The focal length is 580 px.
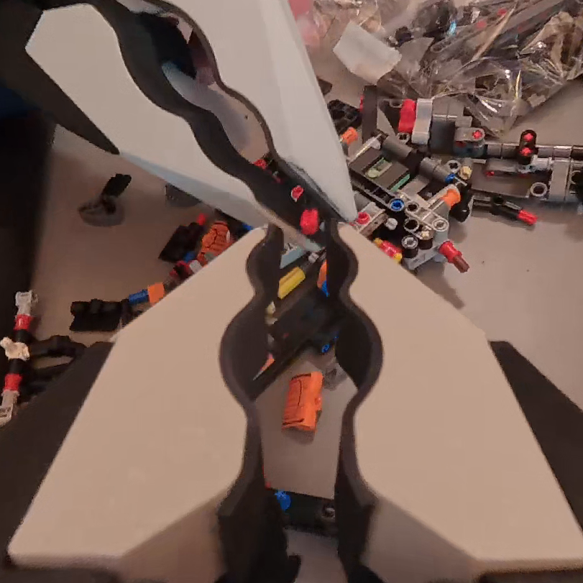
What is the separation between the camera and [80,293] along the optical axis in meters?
0.302

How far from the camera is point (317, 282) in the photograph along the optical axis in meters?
0.260

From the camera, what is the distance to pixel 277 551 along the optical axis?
0.214m

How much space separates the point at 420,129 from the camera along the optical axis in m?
0.297

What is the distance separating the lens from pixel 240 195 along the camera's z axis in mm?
157

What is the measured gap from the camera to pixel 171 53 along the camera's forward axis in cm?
18.8

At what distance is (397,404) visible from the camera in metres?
0.083

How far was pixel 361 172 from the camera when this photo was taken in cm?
27.0
